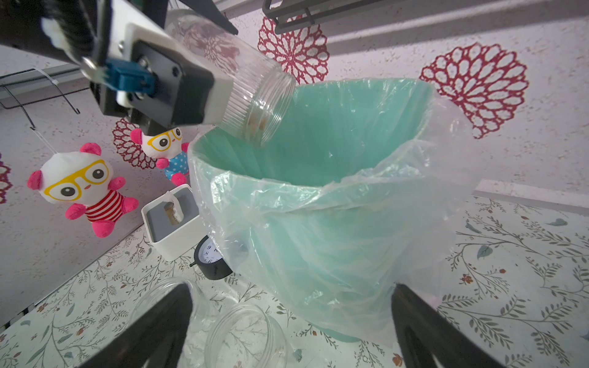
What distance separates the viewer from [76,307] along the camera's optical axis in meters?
0.418

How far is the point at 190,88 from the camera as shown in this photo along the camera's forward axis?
0.105 meters

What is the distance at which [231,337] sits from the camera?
31.2 cm

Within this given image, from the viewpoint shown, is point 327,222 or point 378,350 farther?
point 378,350

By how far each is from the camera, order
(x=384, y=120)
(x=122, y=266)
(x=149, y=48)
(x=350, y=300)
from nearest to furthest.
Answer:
(x=149, y=48) < (x=350, y=300) < (x=384, y=120) < (x=122, y=266)

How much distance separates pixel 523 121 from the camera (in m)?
0.359

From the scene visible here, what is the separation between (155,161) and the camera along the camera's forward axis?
0.666 metres

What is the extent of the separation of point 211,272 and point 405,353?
0.369 meters

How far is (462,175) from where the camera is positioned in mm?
129

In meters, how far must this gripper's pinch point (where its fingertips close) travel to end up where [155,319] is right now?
0.054

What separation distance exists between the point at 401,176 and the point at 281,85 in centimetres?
12.5

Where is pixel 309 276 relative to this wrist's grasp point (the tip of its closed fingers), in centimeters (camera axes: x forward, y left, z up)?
(7.0, -1.4, -2.1)

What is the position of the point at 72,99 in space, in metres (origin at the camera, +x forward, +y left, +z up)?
(0.487, 0.522, 0.177)

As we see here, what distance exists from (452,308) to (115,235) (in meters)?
0.765

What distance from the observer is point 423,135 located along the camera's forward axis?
0.440 feet

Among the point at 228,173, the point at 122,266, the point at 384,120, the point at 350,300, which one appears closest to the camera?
the point at 228,173

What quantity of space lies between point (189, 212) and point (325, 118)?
0.376 m

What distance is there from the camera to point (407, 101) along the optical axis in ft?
0.753

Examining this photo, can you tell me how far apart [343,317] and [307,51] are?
1.657 ft

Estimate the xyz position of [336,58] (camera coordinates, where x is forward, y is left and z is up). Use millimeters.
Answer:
(465, -100, 257)

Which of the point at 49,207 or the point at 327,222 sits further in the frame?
the point at 49,207

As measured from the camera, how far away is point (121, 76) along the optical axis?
0.089m

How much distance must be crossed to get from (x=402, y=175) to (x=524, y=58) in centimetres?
41.3

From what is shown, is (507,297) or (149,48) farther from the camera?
(507,297)

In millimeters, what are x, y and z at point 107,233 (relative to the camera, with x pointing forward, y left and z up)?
(519, 467, -127)

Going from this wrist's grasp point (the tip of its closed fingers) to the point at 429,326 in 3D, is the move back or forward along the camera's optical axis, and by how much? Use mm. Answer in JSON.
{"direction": "back", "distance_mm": 24}

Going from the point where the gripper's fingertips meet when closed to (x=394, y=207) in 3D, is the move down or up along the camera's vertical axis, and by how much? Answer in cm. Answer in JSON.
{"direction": "up", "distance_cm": 3.6}
